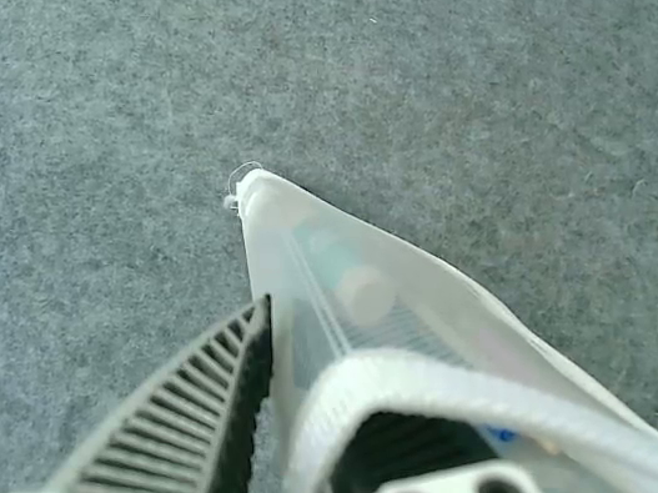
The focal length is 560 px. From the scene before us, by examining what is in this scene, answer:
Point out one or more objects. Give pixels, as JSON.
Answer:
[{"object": "clear pouch", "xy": [440, 311]}]

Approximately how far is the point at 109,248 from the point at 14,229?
1.94 inches

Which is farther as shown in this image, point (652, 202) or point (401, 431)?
point (652, 202)

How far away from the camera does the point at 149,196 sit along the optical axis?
12.16 inches

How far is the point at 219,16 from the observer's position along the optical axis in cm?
34.3

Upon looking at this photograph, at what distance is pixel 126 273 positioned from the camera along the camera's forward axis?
29.6 cm

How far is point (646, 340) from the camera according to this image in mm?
313

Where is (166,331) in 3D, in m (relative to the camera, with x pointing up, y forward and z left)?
(-0.043, 0.290, 0.083)

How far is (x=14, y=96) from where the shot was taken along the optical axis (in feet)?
1.040

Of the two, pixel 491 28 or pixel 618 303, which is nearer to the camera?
pixel 618 303

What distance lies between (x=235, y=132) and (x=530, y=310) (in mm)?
193

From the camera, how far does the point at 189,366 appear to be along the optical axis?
0.372ft

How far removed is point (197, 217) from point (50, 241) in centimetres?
7.5

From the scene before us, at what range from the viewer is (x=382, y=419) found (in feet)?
0.323

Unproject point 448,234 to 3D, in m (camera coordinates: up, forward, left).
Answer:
(0.007, 0.319, -0.068)

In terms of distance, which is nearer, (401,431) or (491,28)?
(401,431)

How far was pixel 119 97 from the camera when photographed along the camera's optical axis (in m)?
0.323

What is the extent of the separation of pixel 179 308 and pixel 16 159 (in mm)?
121
